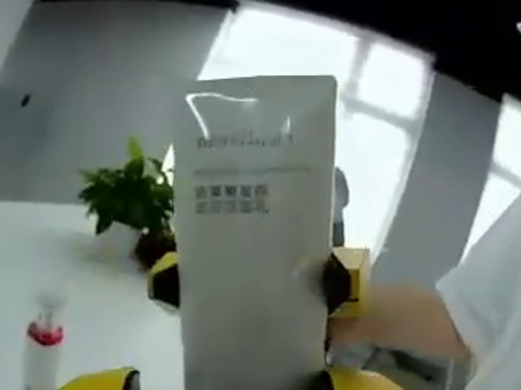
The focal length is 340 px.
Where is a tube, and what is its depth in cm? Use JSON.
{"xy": [254, 137], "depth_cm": 9.2}
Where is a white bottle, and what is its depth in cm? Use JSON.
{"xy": [44, 341], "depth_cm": 33.7}
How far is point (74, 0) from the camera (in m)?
2.686
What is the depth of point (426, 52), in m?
1.961
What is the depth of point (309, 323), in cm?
9.1
